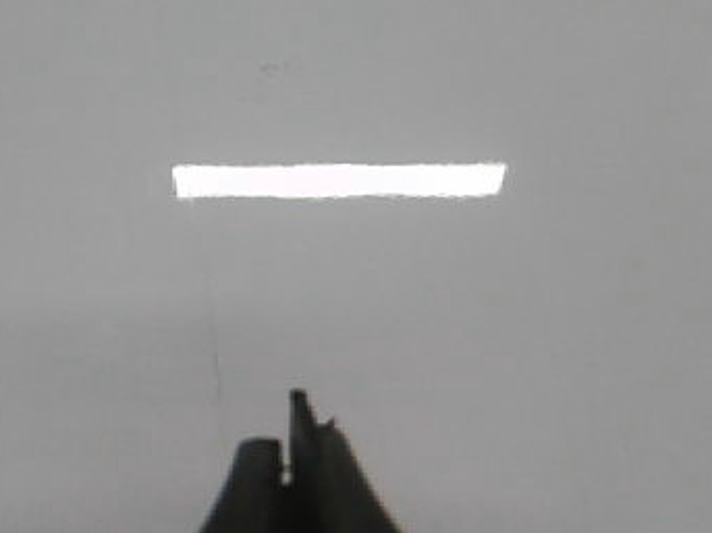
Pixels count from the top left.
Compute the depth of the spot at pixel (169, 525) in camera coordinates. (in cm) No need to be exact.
Around 30 cm.

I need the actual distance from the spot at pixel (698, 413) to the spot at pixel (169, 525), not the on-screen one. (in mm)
Approximately 159 mm.

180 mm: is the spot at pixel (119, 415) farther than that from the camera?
yep

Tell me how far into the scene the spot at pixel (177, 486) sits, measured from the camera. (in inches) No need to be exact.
Roughly 12 in.

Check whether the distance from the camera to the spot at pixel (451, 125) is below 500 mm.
yep

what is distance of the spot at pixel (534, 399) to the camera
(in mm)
The depth is 308 mm.

